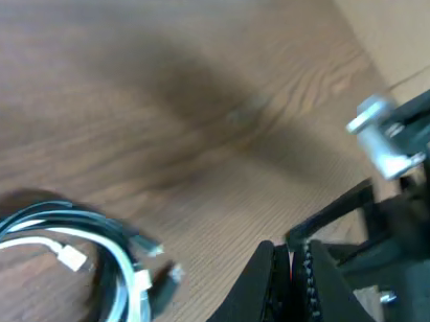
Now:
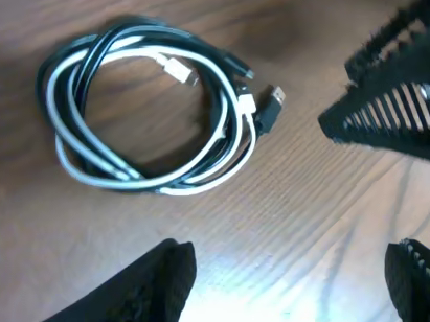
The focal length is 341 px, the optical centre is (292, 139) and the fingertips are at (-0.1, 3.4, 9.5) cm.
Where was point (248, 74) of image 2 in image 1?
[153, 252]
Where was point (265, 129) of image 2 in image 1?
[158, 311]
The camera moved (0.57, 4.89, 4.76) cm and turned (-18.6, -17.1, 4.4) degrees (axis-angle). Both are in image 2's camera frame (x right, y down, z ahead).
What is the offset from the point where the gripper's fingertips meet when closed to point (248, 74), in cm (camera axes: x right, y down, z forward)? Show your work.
Same point in image 1: (153, 252)
Lens distortion: small
Without the rotation = (153, 252) rotated by (18.6, 17.1, -4.4) degrees = (270, 139)
Parallax in y = 139 − 74 = 65 px
Pixels from centre = 139 − 139 = 0 px
Depth = (focal length × move down − pixels from centre × move ahead) / parallax = (341 × 4.89 − 0 × 4.76) / 65 = (1667.49 − 0) / 65 = 1667.49 / 65 = 25.7 cm
Right of the camera = (x − centre x) × depth / focal length = (248 − 292) × 25.7 / 341 = -3.3 cm
Down from the camera = (y − centre y) × depth / focal length = (74 − 139) × 25.7 / 341 = -4.9 cm
Offset = (right, down, depth) − fingertips = (-3.3, -4.9, 25.7) − (-0.1, 3.4, 9.5) = (-3.2, -8.3, 16.2) cm
If I closed now, would that point be between the fingertips? no
